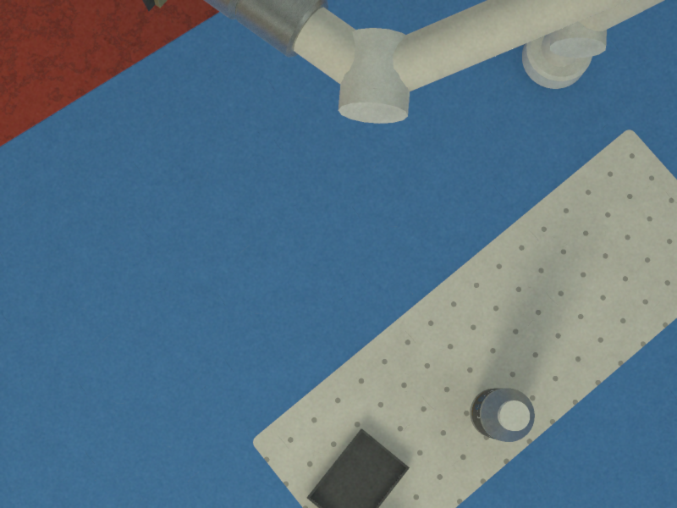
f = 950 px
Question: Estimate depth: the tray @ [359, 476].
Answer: 1047 mm.

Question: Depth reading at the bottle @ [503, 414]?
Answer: 941 mm.

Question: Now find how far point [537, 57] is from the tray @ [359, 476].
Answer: 516 mm.

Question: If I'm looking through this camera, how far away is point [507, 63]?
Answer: 1121 mm.

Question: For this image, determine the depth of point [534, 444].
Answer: 1057 mm.

